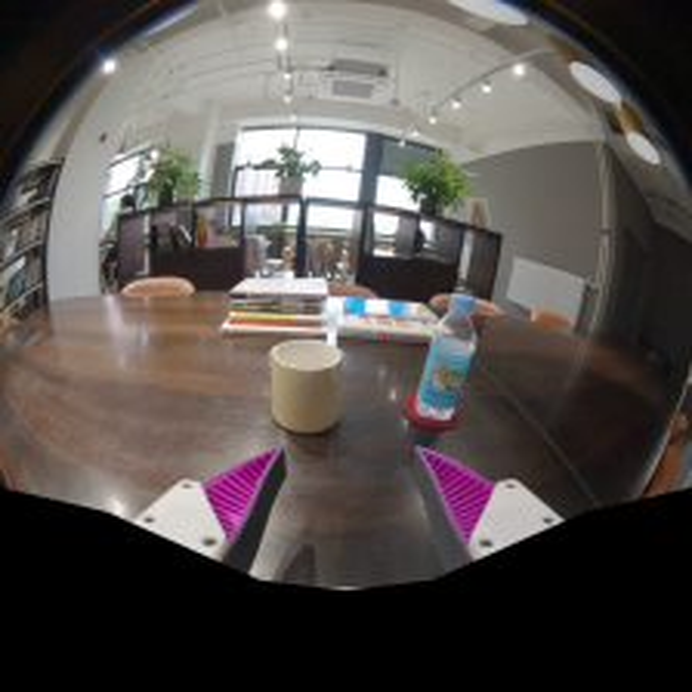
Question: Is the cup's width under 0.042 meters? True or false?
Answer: False

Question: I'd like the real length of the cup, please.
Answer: Maybe 0.113 meters.

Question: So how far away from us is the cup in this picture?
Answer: It's about 0.284 meters away.

